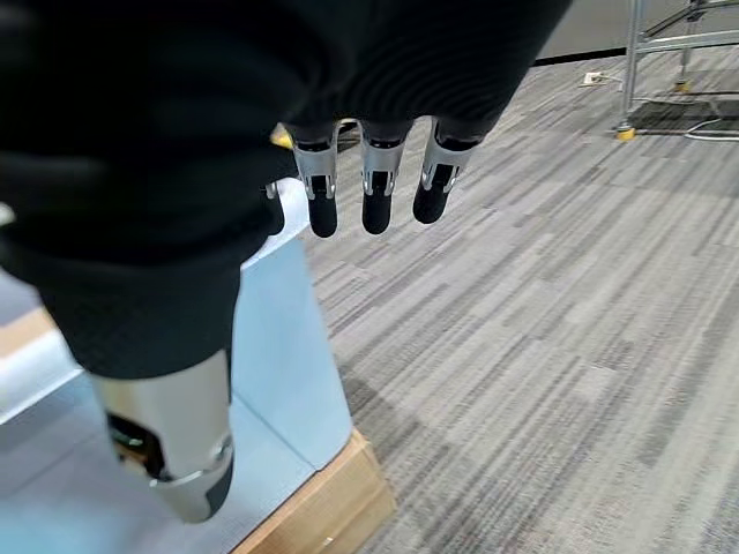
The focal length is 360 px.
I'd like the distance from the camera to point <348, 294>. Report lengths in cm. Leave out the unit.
112.1

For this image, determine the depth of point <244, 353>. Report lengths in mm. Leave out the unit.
311

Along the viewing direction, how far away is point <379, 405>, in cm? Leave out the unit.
77.1

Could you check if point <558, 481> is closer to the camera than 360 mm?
no

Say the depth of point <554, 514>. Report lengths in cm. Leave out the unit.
53.6

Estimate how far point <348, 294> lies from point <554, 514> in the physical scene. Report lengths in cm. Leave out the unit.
73.6

